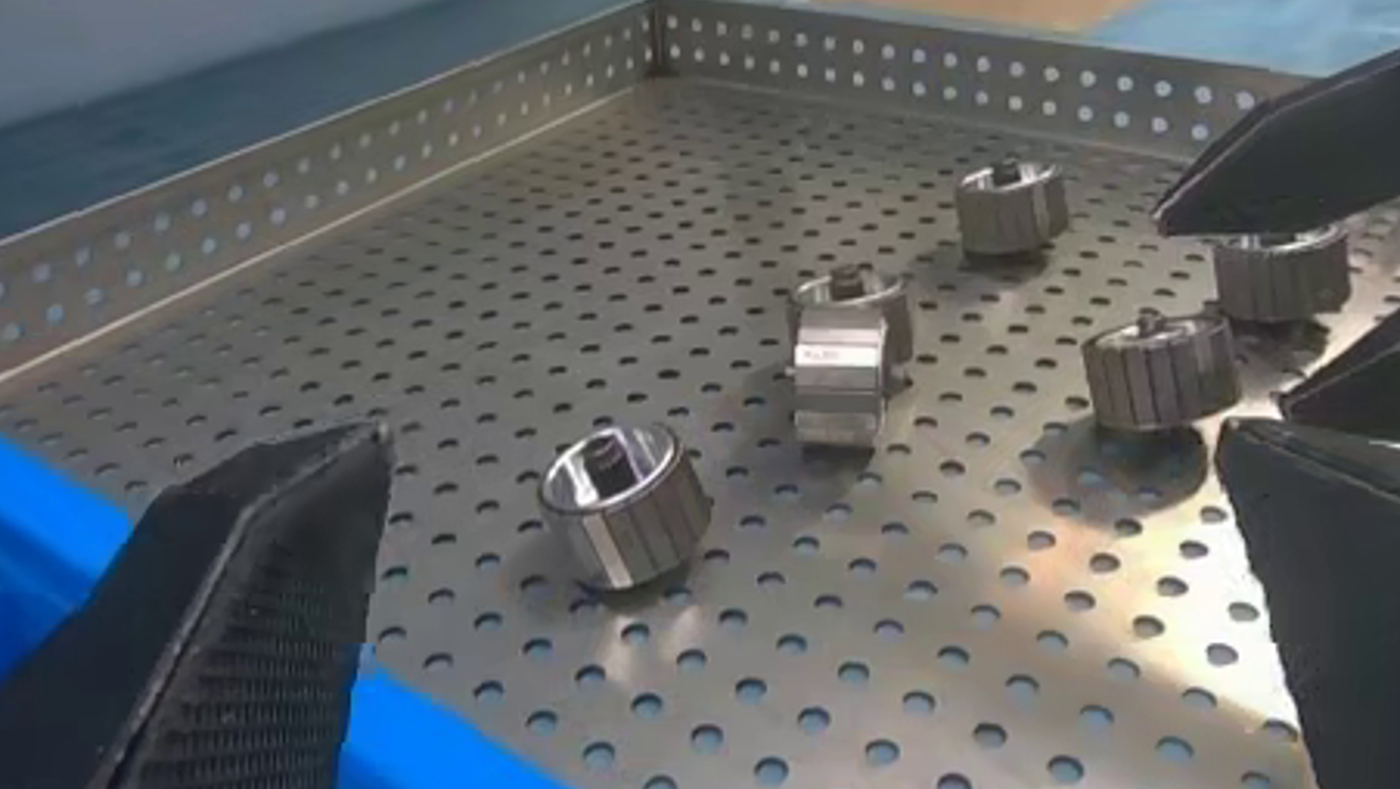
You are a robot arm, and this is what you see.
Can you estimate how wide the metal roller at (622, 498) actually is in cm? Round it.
3 centimeters

